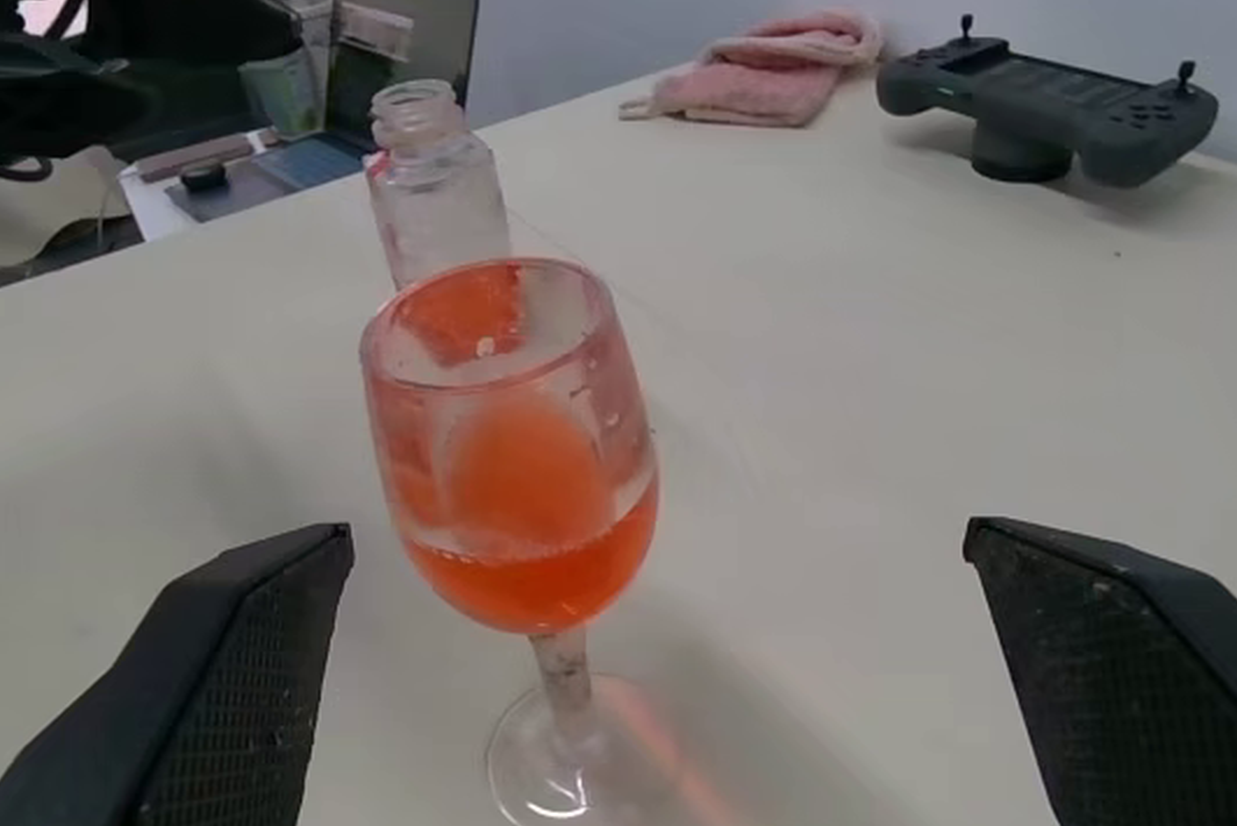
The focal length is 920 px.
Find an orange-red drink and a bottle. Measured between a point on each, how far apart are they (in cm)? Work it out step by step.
Orange-red drink: at (531, 538), depth ≈ 22.3 cm
Bottle: at (433, 189), depth ≈ 41.3 cm
Difference across the image ≈ 15.1 cm
Depth difference = 41.3 - 22.3 = 19.0 cm
Straight-line distance = sqrt(difference across the image^2 + depth difference^2) = sqrt(15.1^2 + 19.0^2) = 24.3 cm
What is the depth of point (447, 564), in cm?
23.0
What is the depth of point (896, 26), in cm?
78.2
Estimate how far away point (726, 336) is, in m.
0.508
